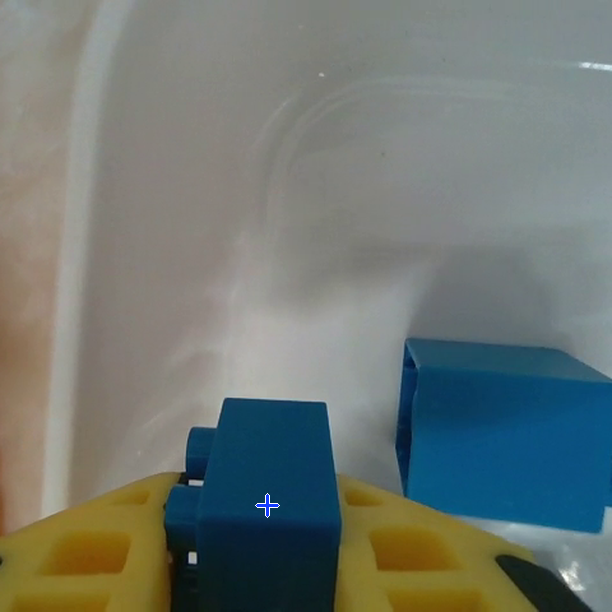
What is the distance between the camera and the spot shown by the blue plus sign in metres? 0.065 m
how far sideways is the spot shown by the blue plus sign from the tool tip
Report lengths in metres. Right by 0.002 m
